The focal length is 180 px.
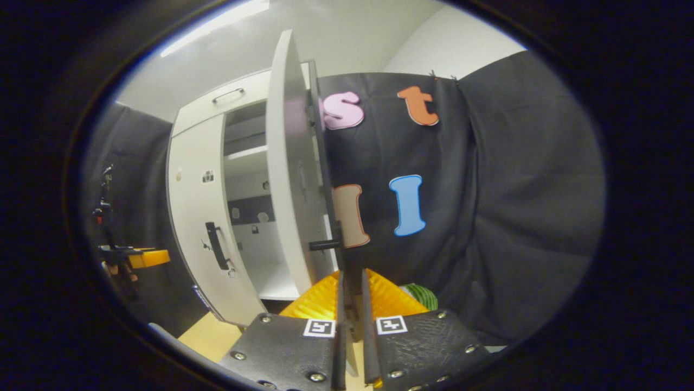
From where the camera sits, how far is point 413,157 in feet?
2.381

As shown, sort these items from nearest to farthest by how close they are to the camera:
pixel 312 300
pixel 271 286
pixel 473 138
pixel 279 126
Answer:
1. pixel 312 300
2. pixel 279 126
3. pixel 271 286
4. pixel 473 138

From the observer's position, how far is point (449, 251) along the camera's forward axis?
2.558ft

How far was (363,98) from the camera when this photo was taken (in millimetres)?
704

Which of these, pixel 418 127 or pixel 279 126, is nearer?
pixel 279 126

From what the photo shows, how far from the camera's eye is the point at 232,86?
319 millimetres

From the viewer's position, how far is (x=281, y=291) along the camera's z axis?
1.403ft

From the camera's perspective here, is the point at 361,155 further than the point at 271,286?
Yes

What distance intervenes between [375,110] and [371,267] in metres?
0.849

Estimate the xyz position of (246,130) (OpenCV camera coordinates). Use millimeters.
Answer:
(-382, -293, 525)

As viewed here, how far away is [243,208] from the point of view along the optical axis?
60.5cm

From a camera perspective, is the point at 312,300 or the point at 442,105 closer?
the point at 312,300

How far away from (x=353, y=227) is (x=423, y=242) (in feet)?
1.146

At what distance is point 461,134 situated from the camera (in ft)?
2.214

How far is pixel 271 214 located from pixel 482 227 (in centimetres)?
97.6

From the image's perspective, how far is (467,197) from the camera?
726 millimetres

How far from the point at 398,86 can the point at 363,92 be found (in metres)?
0.195

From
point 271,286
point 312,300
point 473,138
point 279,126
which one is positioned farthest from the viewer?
point 473,138

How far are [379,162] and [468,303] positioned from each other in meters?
1.170

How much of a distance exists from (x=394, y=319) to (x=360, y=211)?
0.686 meters

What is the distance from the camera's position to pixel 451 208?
0.733 m

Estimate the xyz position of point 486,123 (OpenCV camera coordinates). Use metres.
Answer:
(0.661, -0.416, 0.559)

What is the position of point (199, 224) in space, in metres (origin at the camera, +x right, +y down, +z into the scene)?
(-0.402, 0.074, 0.338)
